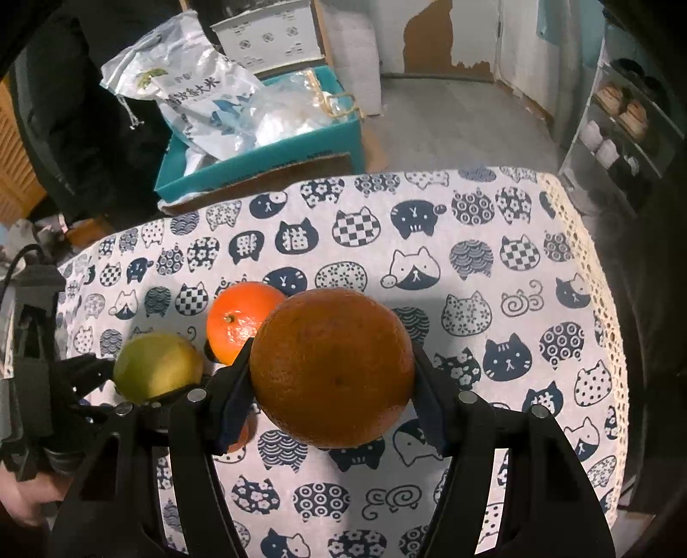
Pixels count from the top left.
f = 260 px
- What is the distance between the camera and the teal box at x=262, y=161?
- Somewhere near 0.358 meters.
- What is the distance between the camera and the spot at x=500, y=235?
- Somewhere near 0.198 meters.
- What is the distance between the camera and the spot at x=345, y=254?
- Somewhere near 0.223 meters.
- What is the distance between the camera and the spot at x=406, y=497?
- Somewhere near 0.134 meters.
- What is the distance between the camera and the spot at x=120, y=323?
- Somewhere near 0.228 meters.
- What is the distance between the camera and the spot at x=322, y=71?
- Somewhere near 0.440 meters.
